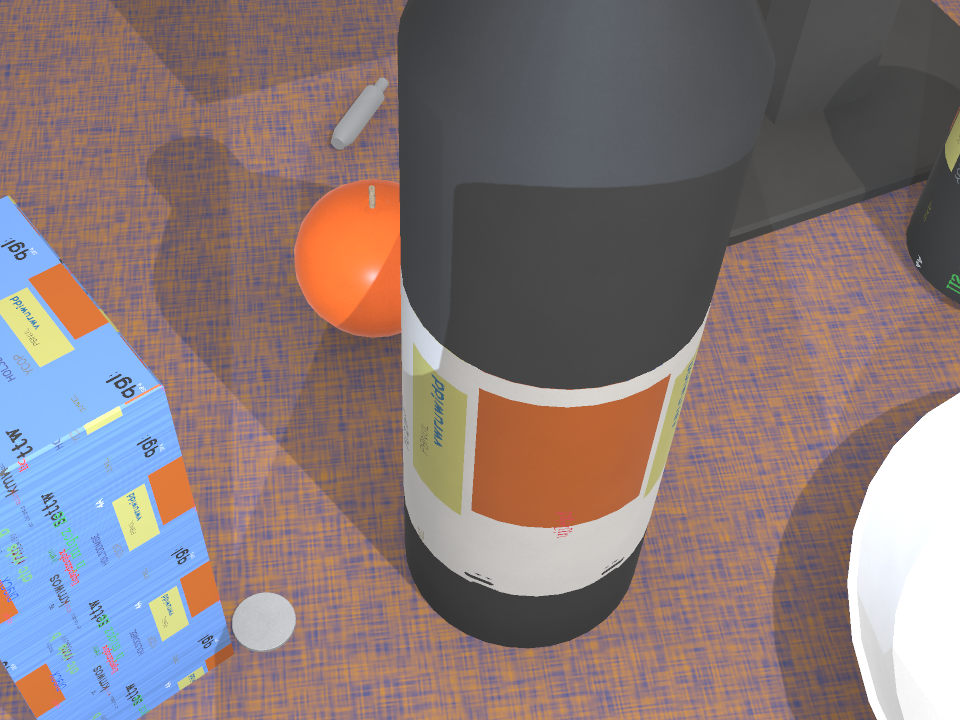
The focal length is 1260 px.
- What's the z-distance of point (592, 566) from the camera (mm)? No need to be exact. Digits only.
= 412
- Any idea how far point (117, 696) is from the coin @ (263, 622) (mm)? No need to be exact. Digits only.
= 60
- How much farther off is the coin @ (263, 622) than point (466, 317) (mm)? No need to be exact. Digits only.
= 132
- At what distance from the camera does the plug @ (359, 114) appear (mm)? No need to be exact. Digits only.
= 606
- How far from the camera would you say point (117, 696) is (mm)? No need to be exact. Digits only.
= 408
